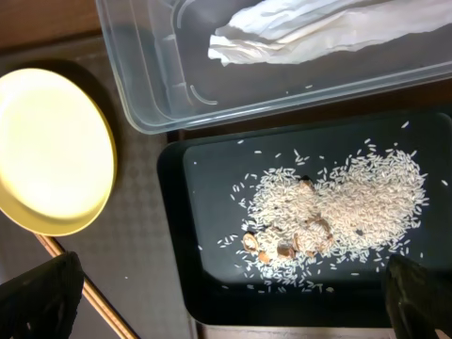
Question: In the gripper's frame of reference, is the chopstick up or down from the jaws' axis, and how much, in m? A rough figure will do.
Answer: down: 0.23

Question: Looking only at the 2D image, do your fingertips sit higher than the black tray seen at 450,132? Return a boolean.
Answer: False

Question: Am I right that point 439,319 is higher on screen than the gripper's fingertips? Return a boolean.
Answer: False

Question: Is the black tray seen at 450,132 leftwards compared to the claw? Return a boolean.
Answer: False

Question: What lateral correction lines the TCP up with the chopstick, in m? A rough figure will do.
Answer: left: 0.17

